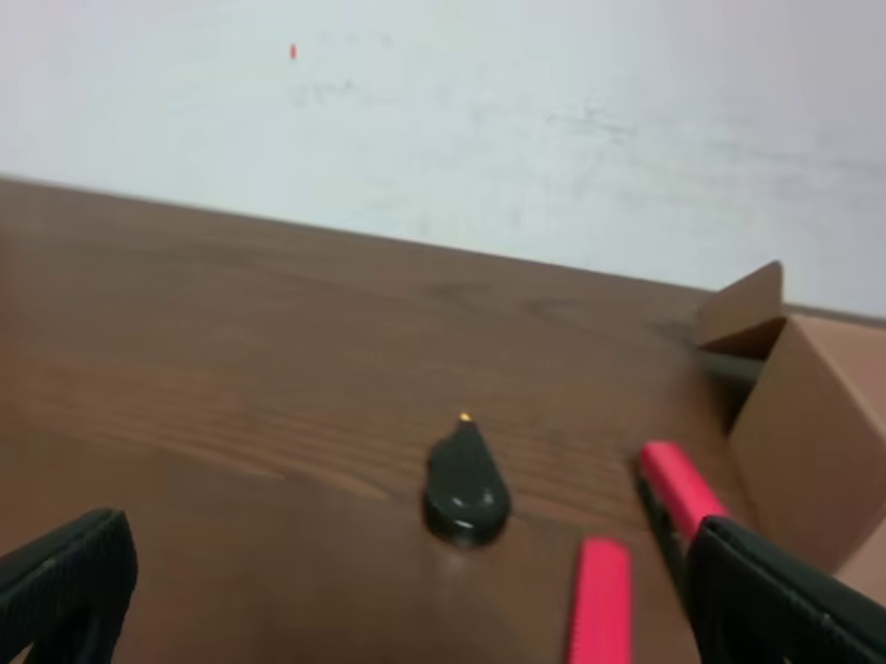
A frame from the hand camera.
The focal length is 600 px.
1. How big is the gap between the gripper tips and the box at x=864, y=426? I need it in inches. Roughly is fine.
11
